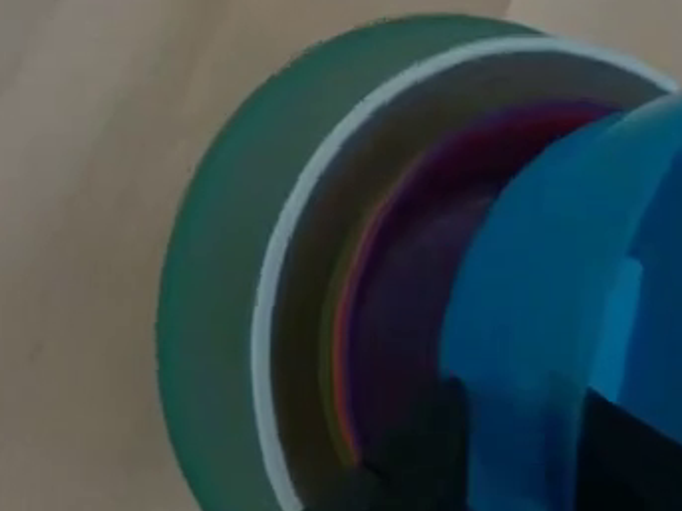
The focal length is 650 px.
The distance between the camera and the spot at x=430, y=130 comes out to 137mm.
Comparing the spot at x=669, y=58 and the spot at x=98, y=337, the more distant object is the spot at x=669, y=58.
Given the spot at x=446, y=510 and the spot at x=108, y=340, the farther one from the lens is the spot at x=108, y=340.
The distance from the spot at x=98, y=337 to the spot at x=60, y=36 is 88mm.
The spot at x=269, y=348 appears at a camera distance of 127mm.
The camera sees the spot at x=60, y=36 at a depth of 207mm.
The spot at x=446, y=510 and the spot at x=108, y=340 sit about 155mm from each other.
